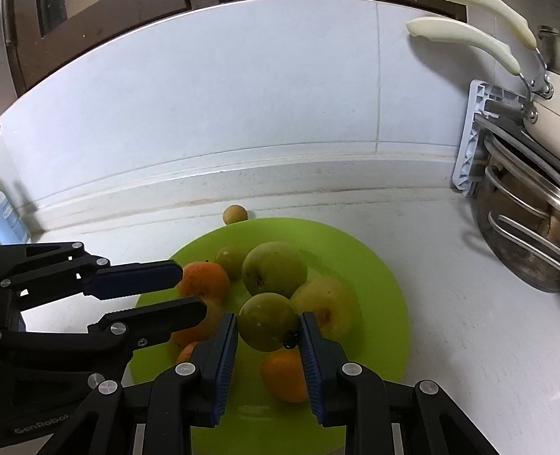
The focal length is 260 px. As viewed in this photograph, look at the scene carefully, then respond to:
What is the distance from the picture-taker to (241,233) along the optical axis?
258 mm

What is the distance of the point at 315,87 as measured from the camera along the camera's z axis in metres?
0.265

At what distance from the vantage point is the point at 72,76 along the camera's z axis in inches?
8.50

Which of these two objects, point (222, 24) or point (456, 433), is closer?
point (456, 433)

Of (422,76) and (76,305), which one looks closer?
(76,305)

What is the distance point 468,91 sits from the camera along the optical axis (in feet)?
0.813

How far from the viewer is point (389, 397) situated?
64 millimetres

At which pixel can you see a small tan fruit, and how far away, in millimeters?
[235, 214], 280 millimeters

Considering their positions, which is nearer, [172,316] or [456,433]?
[456,433]

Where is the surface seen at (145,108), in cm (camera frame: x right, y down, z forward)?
(-16.0, -14.8, 26.6)

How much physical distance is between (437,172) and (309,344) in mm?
330

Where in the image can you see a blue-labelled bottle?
[6,220]

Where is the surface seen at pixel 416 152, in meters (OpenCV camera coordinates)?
(0.184, -0.104, 0.311)

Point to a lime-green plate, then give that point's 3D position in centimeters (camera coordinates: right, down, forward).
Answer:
(383,297), at (8.1, 5.2, 18.7)

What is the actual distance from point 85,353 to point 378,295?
0.630ft

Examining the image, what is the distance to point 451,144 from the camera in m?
0.303

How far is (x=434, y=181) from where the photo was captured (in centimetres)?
32.3

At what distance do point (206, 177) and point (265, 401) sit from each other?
261 mm

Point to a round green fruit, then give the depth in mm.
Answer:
(268, 322), 105 mm

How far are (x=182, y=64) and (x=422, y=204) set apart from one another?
0.332m

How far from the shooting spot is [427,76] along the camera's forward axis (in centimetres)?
24.5
